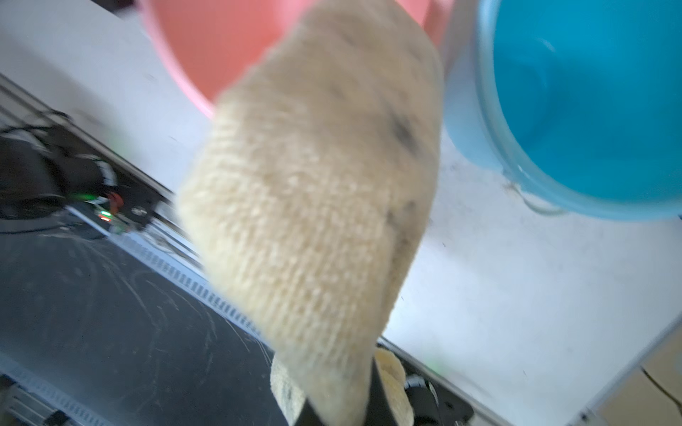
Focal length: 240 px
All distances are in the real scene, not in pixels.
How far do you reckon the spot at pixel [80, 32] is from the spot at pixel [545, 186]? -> 58.1 cm
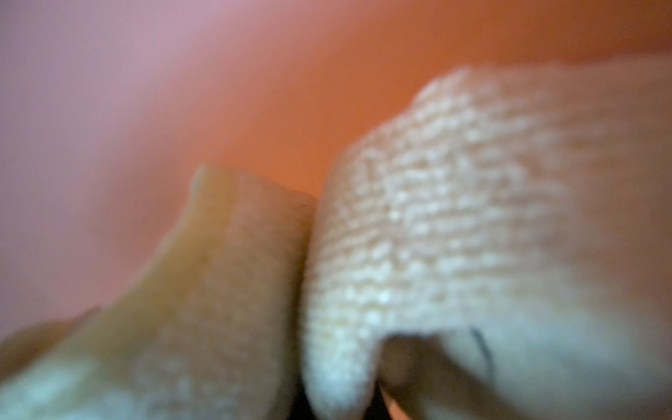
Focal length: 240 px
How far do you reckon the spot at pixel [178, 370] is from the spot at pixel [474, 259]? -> 7.5 cm
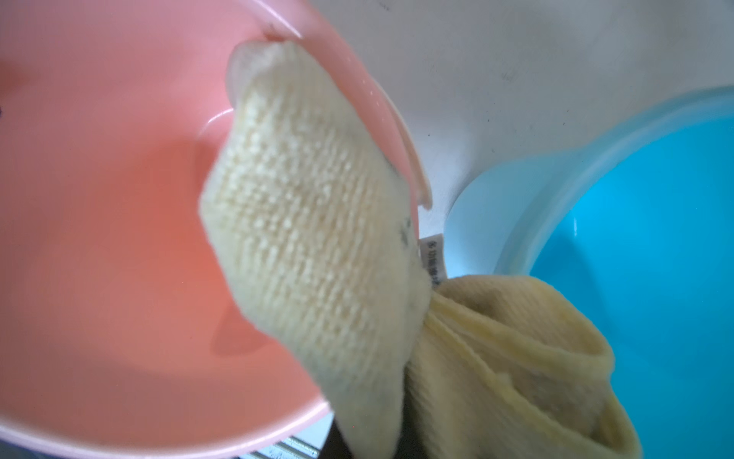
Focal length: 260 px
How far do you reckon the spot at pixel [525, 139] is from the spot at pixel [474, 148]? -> 5.9 cm
